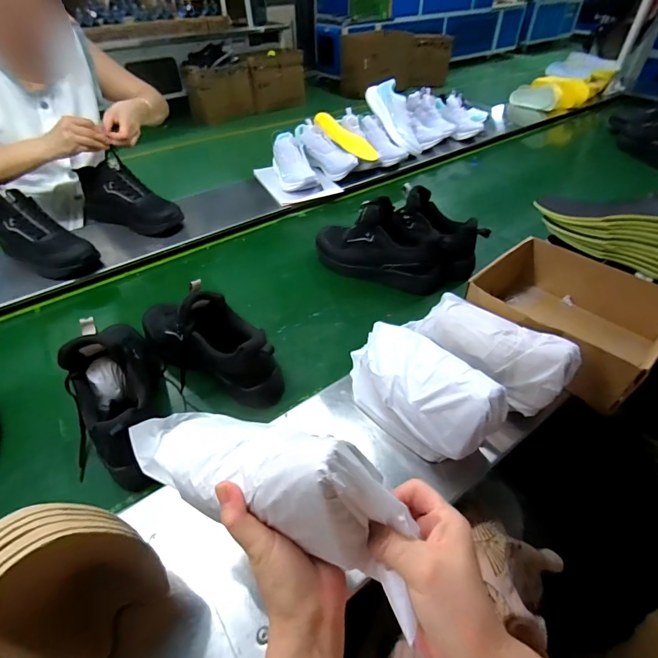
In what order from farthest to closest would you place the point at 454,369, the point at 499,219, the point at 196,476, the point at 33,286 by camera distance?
the point at 499,219 > the point at 33,286 > the point at 454,369 > the point at 196,476

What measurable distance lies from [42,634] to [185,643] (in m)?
0.206

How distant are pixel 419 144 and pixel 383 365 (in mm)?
940

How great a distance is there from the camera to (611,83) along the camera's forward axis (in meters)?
1.561

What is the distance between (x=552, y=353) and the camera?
0.469 metres

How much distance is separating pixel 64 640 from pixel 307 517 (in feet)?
0.878

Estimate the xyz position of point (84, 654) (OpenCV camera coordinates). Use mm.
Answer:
(-219, 291, 336)

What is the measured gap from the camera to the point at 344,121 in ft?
3.671

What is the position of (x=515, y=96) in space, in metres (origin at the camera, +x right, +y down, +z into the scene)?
(0.799, -0.995, 1.607)

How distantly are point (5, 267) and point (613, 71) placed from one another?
2.166 m

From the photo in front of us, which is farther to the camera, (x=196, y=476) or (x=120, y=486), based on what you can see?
(x=120, y=486)

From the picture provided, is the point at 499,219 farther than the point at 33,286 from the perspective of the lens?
Yes

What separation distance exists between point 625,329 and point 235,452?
0.676 metres

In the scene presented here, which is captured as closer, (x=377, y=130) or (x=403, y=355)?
(x=403, y=355)

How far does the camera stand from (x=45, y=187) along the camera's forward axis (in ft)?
3.101

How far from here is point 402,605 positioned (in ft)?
0.819

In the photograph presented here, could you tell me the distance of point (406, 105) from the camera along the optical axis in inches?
44.60

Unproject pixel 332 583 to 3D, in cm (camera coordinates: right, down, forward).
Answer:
(0.2, 18.7, 27.6)

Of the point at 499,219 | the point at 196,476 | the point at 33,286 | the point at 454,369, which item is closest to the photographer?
the point at 196,476

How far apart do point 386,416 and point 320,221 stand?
1.991 ft

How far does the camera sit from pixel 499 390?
0.424 m

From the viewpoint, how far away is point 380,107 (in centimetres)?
115.1

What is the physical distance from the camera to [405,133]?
116.0cm
